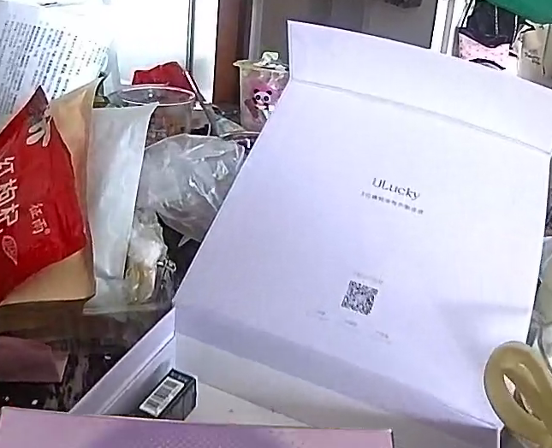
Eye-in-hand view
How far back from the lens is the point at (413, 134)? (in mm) Its depth is about 392 mm.
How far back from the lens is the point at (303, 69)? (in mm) Its depth is about 426 mm.
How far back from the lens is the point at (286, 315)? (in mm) Its depth is about 319 mm.
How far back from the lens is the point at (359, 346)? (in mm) Its depth is about 306 mm.
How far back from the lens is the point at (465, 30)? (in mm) Its depth is about 1821 mm.
